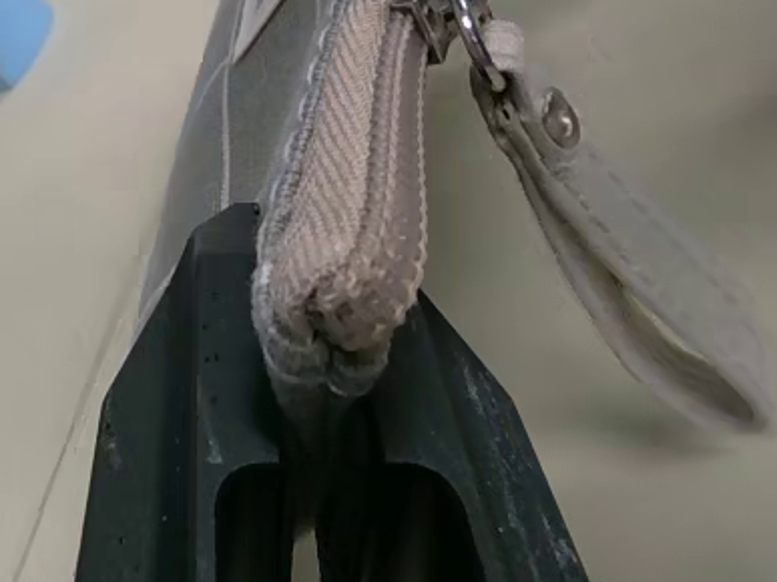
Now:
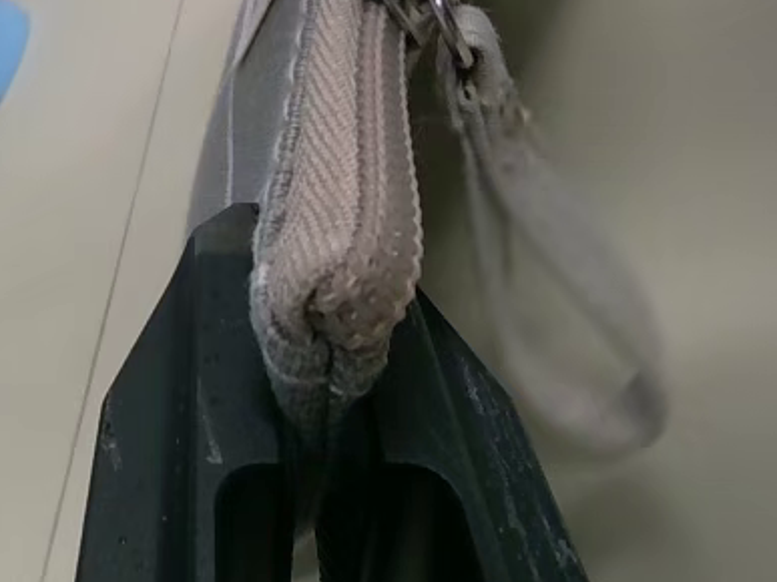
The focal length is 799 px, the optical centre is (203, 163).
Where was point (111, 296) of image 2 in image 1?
[114, 291]
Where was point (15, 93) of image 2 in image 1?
[29, 81]
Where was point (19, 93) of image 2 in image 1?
[33, 82]
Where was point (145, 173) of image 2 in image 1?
[166, 177]
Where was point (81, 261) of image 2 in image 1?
[85, 253]
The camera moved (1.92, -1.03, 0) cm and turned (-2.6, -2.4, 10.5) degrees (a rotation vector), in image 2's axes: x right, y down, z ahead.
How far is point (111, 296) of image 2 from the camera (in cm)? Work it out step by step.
In image 1: (114, 291)
Lens distortion: small
With the camera's turn undone = (114, 291) rotated by (2.6, 2.4, -10.5) degrees = (169, 265)
Parallax in x = 169 - 111 = 58 px
Pixels from centre = 169 - 203 = -34 px
Depth = (focal length · move right - pixels from centre · move ahead) / parallax = (799 · 1.92 - (-34) · 0) / 58 = (1534.08 - 0) / 58 = 1534.08 / 58 = 26.4 cm
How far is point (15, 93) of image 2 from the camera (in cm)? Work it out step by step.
In image 1: (29, 81)
Lens distortion: small
With the camera's turn undone = (29, 81) rotated by (2.6, 2.4, -10.5) degrees = (48, 75)
Parallax in x = 48 - 15 = 33 px
Pixels from centre = 48 - 203 = -155 px
Depth = (focal length · move right - pixels from centre · move ahead) / parallax = (799 · 1.92 - (-155) · 0) / 33 = (1534.08 - 0) / 33 = 1534.08 / 33 = 46.5 cm
